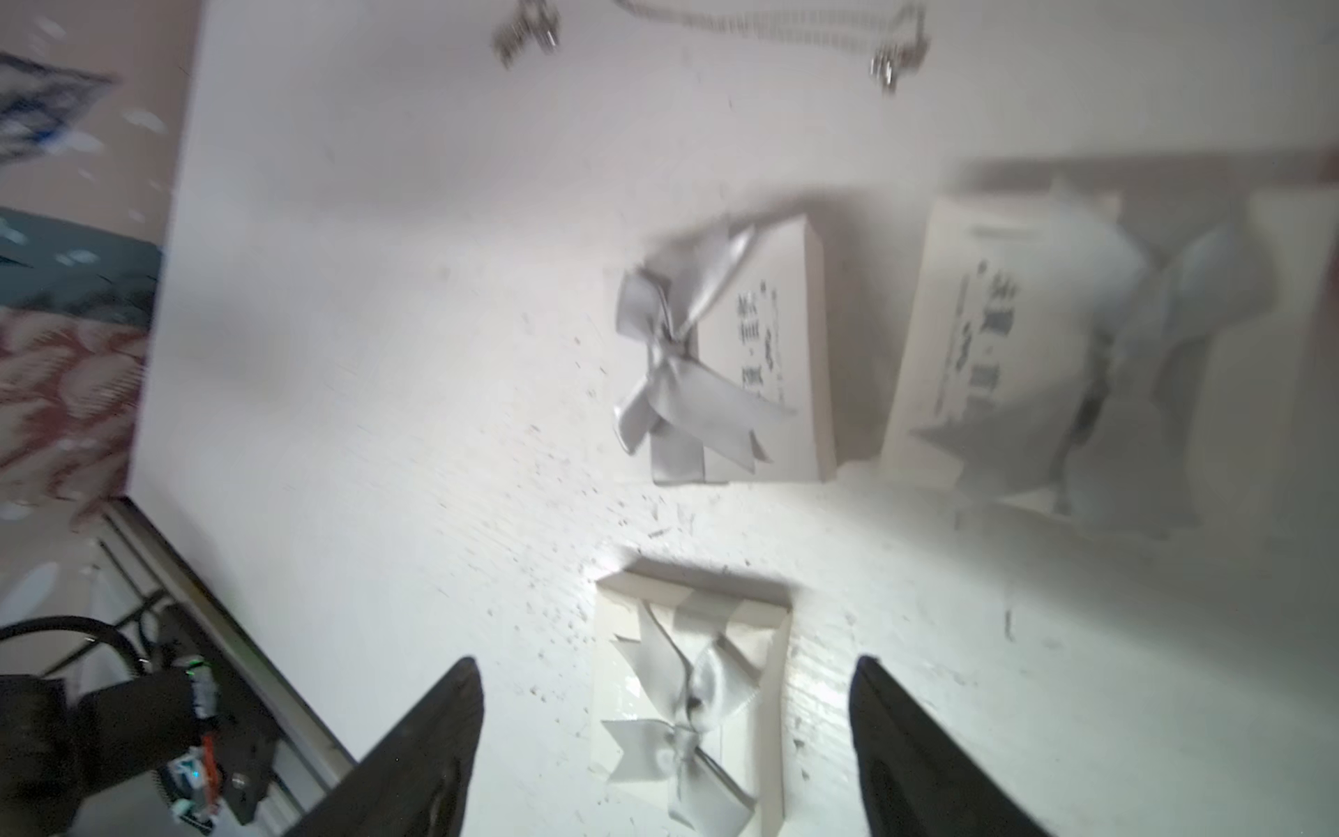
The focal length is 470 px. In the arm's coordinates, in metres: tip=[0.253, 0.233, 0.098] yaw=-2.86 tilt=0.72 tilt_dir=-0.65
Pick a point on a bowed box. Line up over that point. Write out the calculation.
Bowed box: at (694, 614)
Where the gripper would land: (781, 581)
Error right in the picture ≈ -0.027 m
Error up in the picture ≈ -0.011 m
Picture right, in the arm's axes = (cos(yaw), sin(yaw)) = (cos(-2.86), sin(-2.86)) = (-0.961, -0.278)
Picture up, in the arm's axes = (-sin(yaw), cos(yaw)) = (0.278, -0.961)
Move = error right × picture right + error up × picture up = -0.027 × (-0.961, -0.278) + (-0.011) × (0.278, -0.961) = (0.023, 0.018) m
New position = tip + move = (0.253, 0.233) + (0.023, 0.018) = (0.276, 0.251) m
Length of the move = √(0.023² + 0.018²) = 0.029 m
Lined up before moving (within 0.02 m)? 0.029 ≥ 0.02, so no
